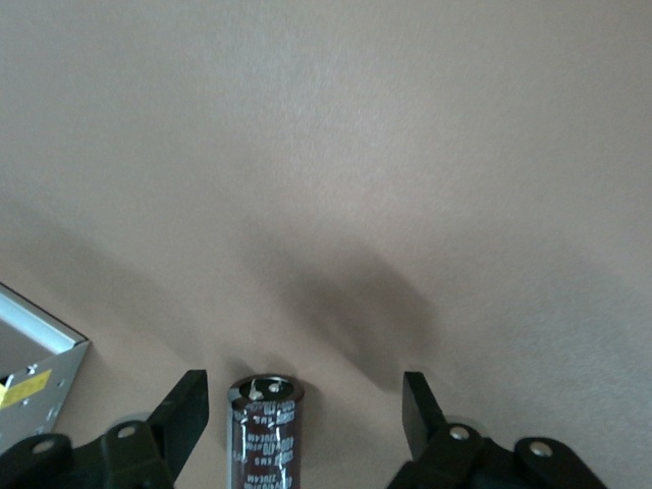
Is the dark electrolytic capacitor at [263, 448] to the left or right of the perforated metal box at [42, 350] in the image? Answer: Right
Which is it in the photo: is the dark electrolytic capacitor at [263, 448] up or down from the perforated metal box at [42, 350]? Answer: Down
